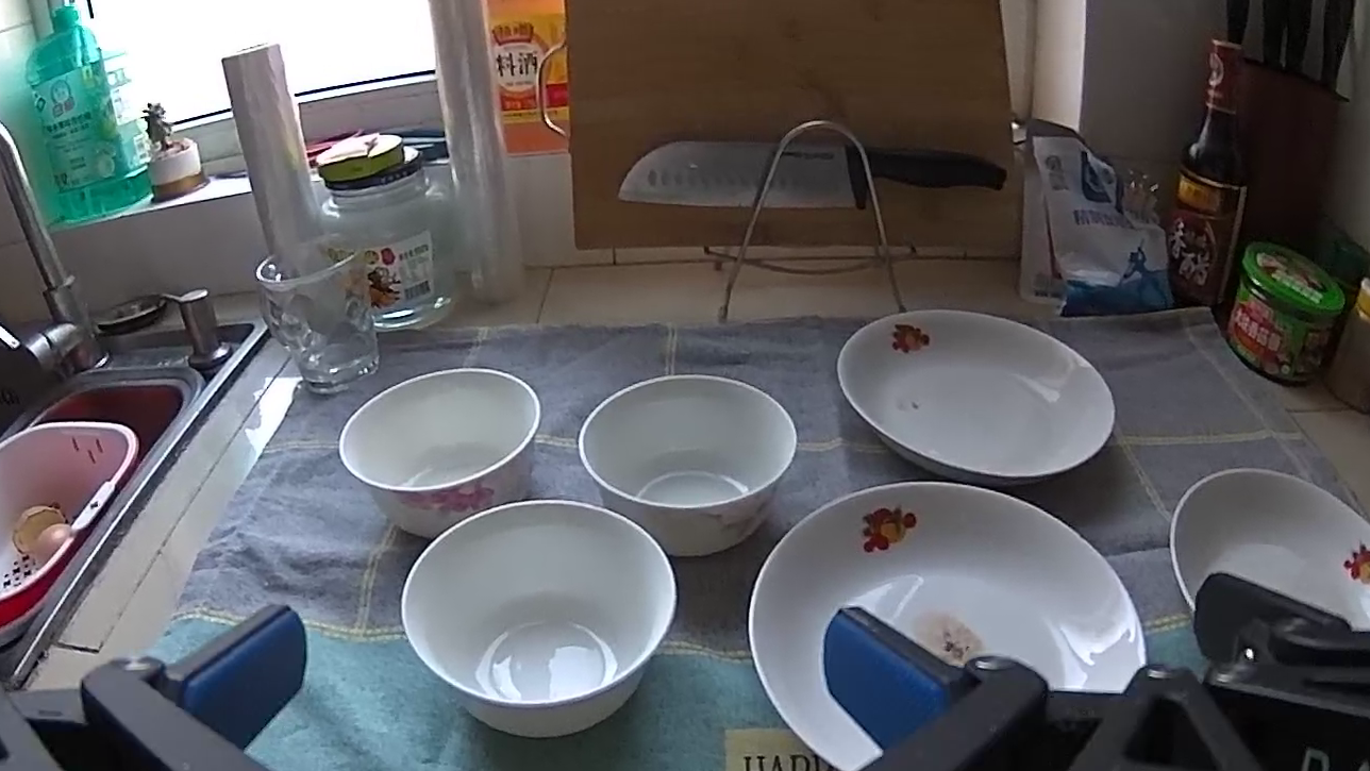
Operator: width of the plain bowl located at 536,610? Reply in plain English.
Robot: About 0.109m, judging by the image.
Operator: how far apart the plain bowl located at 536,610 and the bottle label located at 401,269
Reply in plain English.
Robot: Approximately 0.356m.
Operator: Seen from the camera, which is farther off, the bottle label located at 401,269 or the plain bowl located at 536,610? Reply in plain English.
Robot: Farther: the bottle label
